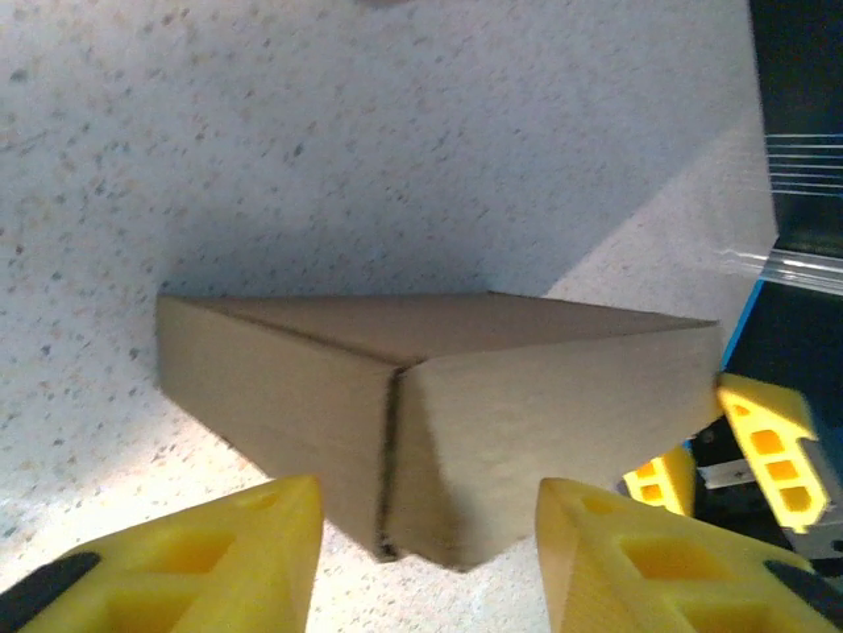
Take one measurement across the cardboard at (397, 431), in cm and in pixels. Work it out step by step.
Real size ~ 17.9 cm
Edges: (220, 433), (696, 430)
Size in pixels = sqrt((696 - 220)**2 + (433 - 430)**2) = 476 px
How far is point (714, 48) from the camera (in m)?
0.459
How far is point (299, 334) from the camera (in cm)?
12.7
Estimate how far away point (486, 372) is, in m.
0.109
